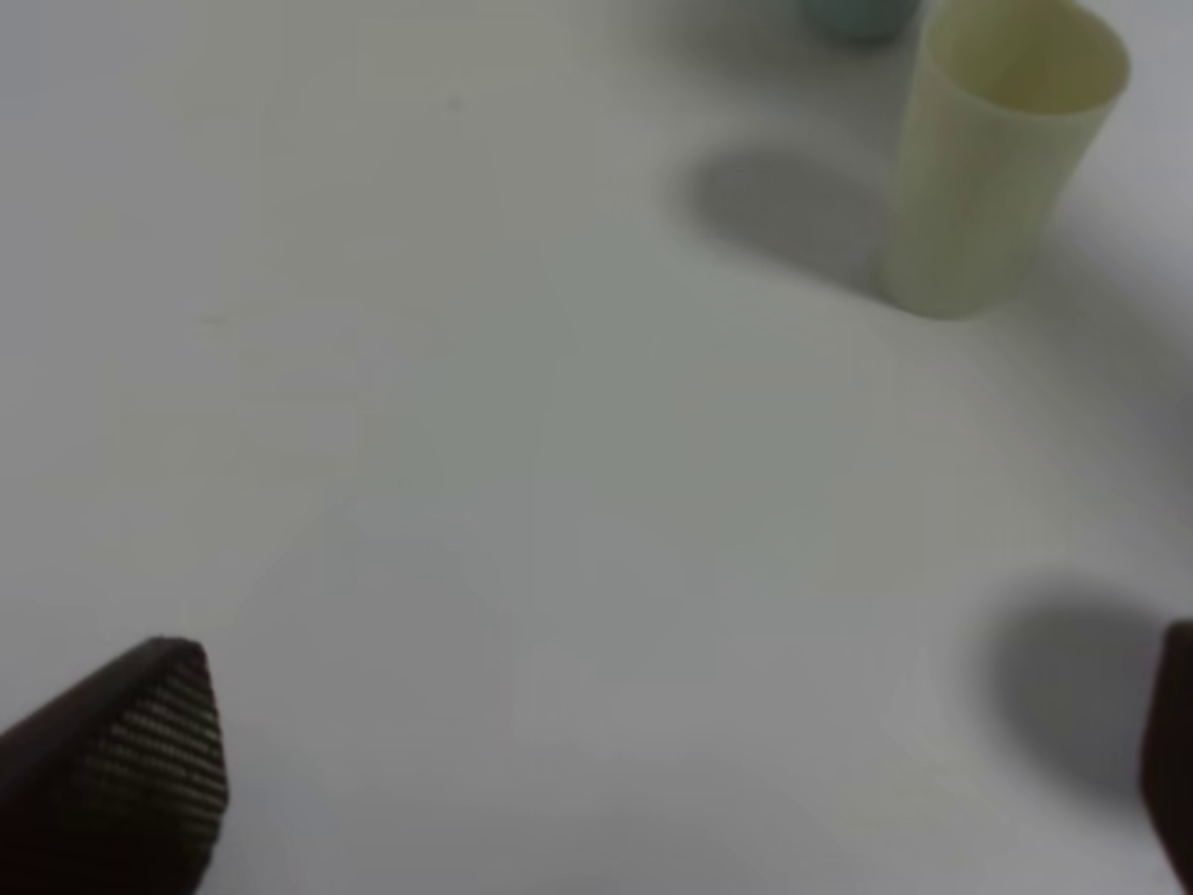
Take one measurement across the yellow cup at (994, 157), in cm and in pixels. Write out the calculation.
Physical span ~ 5.3 cm
Opposite edges: (899, 138), (1072, 173)
Apparent span = sqrt((1072 - 899)**2 + (173 - 138)**2) = 177 px
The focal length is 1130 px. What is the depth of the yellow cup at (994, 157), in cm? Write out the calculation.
Distance = focal length * physical span / apparent span = 1130 * 5.3 / 177 = 33.8 cm
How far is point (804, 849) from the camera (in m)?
0.280
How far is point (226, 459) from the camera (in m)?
0.351
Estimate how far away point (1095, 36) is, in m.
0.334
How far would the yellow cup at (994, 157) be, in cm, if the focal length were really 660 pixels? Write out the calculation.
Distance = focal length * physical span / apparent span = 660 * 5.3 / 177 = 19.8 cm
